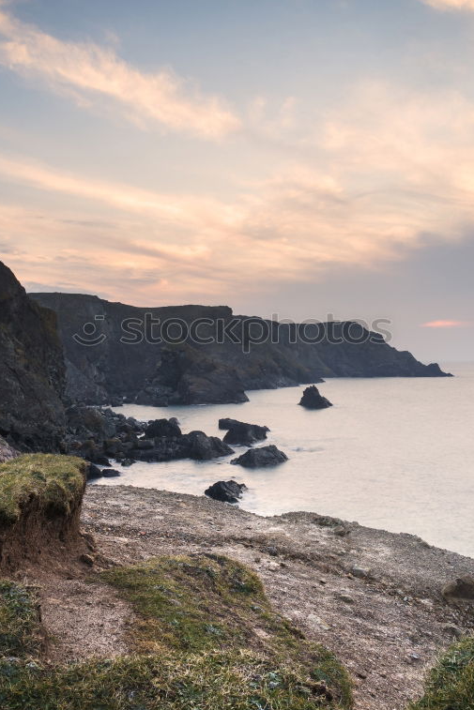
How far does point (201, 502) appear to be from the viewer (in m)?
25.0

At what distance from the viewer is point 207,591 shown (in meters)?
9.51

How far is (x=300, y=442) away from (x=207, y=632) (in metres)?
56.8

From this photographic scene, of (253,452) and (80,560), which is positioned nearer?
(80,560)

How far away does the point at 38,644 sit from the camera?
576 cm

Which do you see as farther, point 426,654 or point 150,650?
point 426,654

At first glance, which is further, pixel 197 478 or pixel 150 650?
pixel 197 478

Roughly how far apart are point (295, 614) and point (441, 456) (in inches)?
1927

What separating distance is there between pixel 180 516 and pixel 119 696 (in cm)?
1605

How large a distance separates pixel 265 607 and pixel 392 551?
13.1 metres

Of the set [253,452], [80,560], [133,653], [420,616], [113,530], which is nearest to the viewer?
[133,653]

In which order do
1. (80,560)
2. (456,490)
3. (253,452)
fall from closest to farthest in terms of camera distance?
1. (80,560)
2. (456,490)
3. (253,452)

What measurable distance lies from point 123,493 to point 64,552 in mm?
14298

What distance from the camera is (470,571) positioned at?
66.8ft

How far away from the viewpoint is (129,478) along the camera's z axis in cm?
4013

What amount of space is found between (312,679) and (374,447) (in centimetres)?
5610

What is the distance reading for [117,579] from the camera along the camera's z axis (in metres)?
9.06

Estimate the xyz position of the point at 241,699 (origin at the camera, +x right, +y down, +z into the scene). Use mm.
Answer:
(49, 3706, 5341)

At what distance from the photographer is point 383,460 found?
52.7 metres

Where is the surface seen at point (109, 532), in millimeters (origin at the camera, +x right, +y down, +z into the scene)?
(-4138, 5737, 15772)

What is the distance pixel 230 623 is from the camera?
27.5ft

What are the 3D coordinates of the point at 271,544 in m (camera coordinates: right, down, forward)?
(1.29, 7.06, 18.25)

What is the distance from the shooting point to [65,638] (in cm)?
652
